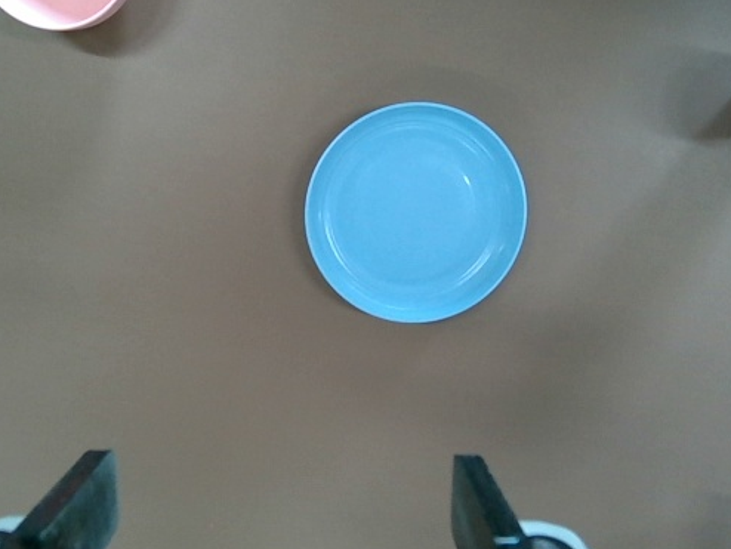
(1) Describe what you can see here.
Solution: A round blue plate sits on a plain brownish-grey surface, with part of a pink dish at the top left corner and two dark gripper fingers at the bottom edge.
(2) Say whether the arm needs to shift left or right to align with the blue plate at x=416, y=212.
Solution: Right.
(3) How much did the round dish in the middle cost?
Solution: Can't tell from the photo.
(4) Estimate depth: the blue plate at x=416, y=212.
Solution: 53.3 cm.
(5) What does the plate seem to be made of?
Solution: It looks like smooth, glossy plastic or glazed ceramic.
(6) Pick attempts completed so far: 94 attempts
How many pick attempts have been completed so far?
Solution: 94 attempts
